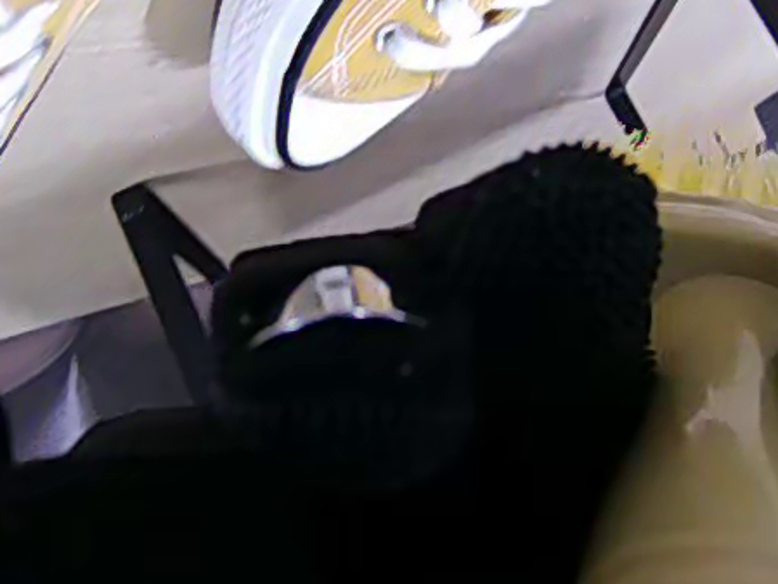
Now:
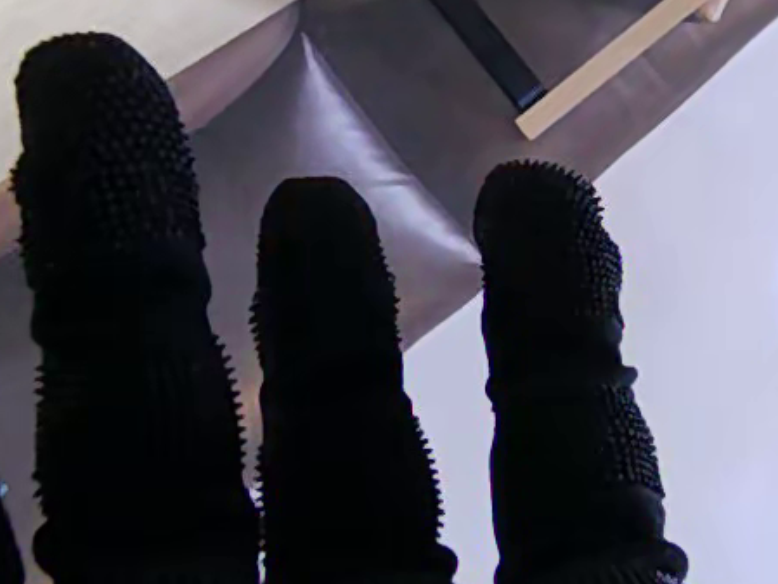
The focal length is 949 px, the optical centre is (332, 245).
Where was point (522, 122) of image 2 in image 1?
hidden
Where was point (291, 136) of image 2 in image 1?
hidden
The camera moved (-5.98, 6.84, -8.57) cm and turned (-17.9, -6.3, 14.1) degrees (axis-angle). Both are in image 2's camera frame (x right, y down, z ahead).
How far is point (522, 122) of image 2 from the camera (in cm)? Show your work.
Same point in image 1: hidden, so can't triangulate
Estimated depth ≈ 47.1 cm
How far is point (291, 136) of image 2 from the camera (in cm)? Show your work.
Same point in image 1: hidden, so can't triangulate
Estimated depth ≈ 60.9 cm
